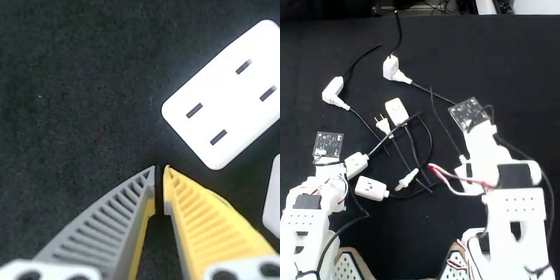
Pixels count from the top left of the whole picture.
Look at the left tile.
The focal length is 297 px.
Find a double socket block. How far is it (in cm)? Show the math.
Location: (239, 104)
Edges: (216, 55), (275, 121)
Size in the image = sqrt((275 - 216)^2 + (121 - 55)^2) = 89 px
Real size ≈ 2.9 cm
Distance = focal length * real size / size in the image = 297 * 2.9 / 89 = 9.7 cm
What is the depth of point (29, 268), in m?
0.070
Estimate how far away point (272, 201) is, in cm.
10.8
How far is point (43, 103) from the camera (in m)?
0.121
